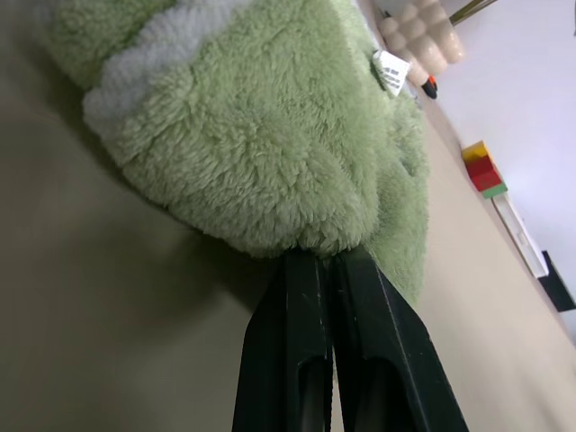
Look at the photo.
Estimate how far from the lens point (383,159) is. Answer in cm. about 13.2 cm
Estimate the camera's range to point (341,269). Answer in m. about 0.071 m
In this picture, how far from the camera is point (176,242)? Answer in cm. about 8.7 cm
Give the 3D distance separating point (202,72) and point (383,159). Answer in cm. about 8.4 cm
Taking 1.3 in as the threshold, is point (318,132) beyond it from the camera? yes
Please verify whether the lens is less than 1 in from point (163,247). no
